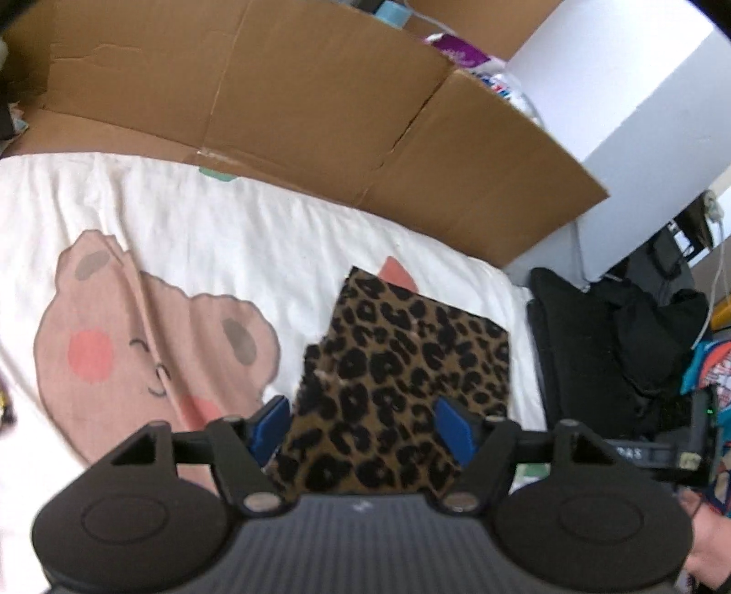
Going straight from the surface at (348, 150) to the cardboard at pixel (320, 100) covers 2.5 in.
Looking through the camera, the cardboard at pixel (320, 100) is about 9.9 in away.
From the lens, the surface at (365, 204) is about 14.6 in away.
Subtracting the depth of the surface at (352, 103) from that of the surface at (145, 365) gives -2.7 in.
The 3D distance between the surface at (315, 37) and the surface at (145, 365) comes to 10.8 in.
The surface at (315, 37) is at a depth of 7.7 in.
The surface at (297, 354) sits 9.9 in from the camera.
